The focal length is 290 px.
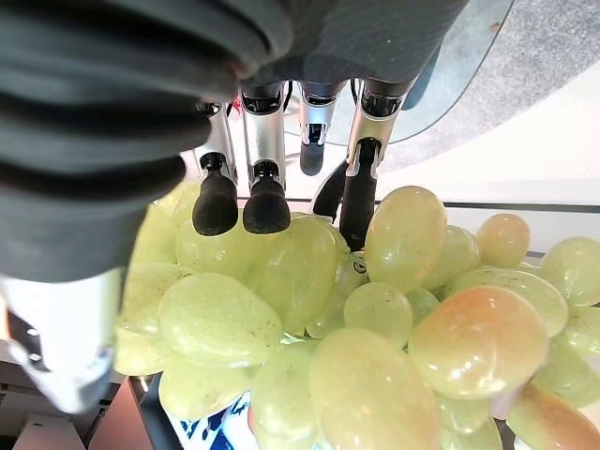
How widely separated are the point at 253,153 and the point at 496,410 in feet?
0.414

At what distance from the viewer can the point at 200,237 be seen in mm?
93

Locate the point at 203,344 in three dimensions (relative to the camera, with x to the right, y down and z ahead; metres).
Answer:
(-0.019, 0.024, 0.068)

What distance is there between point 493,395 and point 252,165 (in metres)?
0.101

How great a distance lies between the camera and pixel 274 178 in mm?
121

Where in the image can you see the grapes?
[309, 310]

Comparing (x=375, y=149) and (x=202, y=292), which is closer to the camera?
(x=202, y=292)

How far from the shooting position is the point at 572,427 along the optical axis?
83mm

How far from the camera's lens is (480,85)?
0.913 meters

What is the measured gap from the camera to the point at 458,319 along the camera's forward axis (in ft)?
0.219

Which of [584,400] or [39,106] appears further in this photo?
[584,400]

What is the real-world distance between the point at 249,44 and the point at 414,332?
69mm

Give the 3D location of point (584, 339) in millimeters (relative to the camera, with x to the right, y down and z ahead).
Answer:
(107, 35, 106)

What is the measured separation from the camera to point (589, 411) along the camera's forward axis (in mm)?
100

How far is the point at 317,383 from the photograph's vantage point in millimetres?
67

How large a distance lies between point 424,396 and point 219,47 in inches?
2.91

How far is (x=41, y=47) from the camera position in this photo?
0.105 feet

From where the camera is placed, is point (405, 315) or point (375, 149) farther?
point (375, 149)
